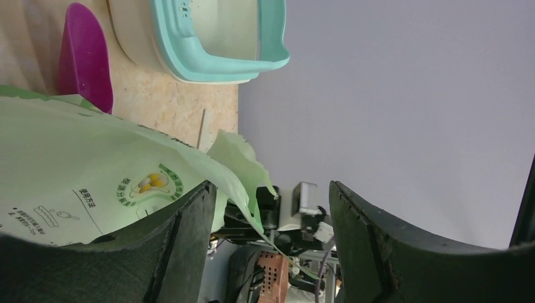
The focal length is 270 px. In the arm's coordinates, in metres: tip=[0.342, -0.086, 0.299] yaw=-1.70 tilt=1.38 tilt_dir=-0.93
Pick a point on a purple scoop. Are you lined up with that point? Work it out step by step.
Purple scoop: at (88, 64)
Where the gripper would land if lowered straight down: (91, 173)
Offset right in the image ≈ 0.121 m
Offset up in the image ≈ 0.101 m
Image right, in the arm's axes = (cos(yaw), sin(yaw)) = (cos(-1.70), sin(-1.70)) = (-0.129, -0.992)
Image up, in the arm's axes = (-sin(yaw), cos(yaw)) = (0.992, -0.129)
Move = offset right × image right + offset up × image up = 0.121 × (-0.129, -0.992) + 0.101 × (0.992, -0.129) = (0.085, -0.133) m
New position = tip + move = (0.342, -0.086) + (0.085, -0.133) = (0.427, -0.219) m
Length of the move = √(0.085² + (-0.133)²) = 0.158 m
Lined up (within 0.02 m)? 0.158 ≥ 0.02, so no
